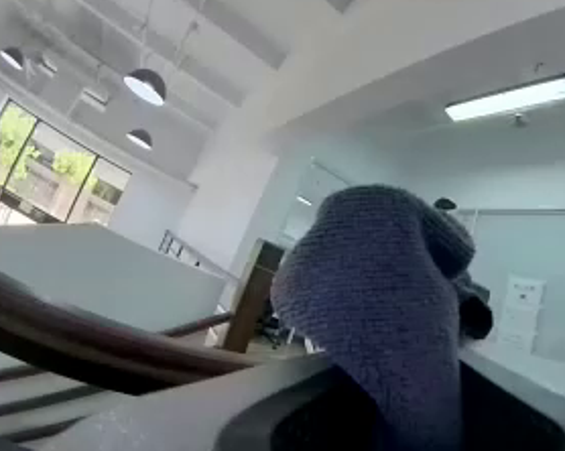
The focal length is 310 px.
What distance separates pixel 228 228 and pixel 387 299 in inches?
131.38

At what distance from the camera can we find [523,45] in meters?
0.771

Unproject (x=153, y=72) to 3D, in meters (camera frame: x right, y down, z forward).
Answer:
(-1.503, -1.584, 3.336)

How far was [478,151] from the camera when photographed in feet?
9.411

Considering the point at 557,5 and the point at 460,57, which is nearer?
the point at 557,5

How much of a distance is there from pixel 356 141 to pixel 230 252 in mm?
1892

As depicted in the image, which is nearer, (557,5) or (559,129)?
(557,5)

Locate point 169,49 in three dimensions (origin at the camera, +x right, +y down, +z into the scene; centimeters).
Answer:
(-191.9, -259.3, 465.1)

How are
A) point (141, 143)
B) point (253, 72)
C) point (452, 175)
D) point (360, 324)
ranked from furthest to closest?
point (141, 143)
point (253, 72)
point (452, 175)
point (360, 324)

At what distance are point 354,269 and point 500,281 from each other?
112.83 inches

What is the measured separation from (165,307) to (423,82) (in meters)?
1.823

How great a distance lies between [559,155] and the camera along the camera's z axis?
2.010 meters

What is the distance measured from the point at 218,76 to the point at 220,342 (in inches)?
172.05

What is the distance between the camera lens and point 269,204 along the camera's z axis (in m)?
3.108

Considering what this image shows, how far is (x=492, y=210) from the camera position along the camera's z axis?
251.0 cm

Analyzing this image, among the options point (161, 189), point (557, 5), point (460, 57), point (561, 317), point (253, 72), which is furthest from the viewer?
point (161, 189)

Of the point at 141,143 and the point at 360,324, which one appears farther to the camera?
the point at 141,143

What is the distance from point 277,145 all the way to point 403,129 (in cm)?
177.9

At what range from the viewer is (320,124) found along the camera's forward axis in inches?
83.00

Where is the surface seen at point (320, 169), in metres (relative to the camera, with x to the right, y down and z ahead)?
(0.409, -0.640, 3.564)

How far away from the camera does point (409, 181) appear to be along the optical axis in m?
3.649

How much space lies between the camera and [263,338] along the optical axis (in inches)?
195.20

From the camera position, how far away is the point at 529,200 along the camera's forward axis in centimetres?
218.8
